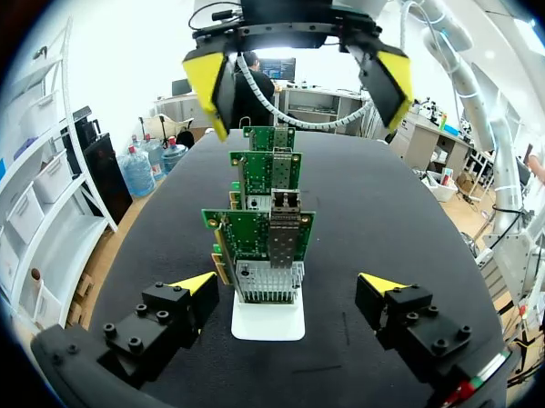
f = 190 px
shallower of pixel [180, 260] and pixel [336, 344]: pixel [336, 344]
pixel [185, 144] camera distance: 1.914 m
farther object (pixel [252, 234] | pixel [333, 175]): pixel [333, 175]
